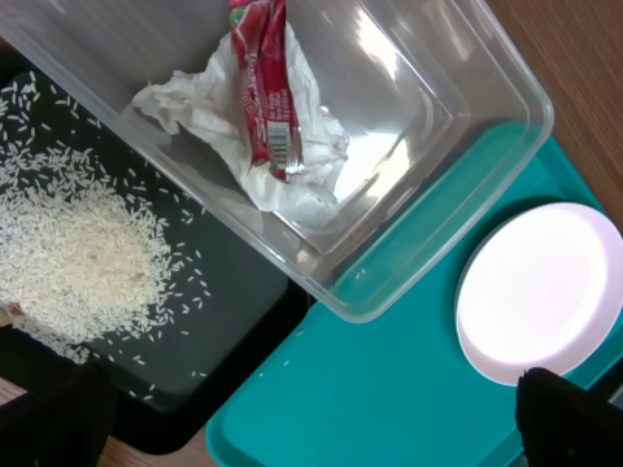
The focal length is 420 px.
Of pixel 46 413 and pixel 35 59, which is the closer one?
pixel 46 413

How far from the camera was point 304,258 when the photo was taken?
351mm

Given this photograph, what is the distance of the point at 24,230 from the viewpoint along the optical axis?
1.006 feet

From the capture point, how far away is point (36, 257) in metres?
0.31

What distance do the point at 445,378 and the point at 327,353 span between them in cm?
13.1

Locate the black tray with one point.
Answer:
[231,357]

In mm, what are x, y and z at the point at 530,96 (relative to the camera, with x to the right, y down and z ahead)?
(131, -82, 249)

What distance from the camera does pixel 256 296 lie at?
0.36 m

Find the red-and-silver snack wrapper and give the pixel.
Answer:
(262, 90)

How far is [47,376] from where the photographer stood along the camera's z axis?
33.0cm

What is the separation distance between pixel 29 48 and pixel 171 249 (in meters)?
0.17

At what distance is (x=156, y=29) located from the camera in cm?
28.9

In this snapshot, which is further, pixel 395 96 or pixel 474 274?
pixel 474 274

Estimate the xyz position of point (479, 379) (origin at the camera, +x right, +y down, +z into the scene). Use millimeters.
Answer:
(174, 151, 430)

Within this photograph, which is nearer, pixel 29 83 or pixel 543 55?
pixel 29 83

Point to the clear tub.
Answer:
[471,78]

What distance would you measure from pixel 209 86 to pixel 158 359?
0.748 feet

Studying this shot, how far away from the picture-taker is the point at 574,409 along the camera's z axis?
0.07m

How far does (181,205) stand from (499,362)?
34.1 cm

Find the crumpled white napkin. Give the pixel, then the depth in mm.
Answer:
(242, 136), 273 mm

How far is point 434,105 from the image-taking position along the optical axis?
337 millimetres
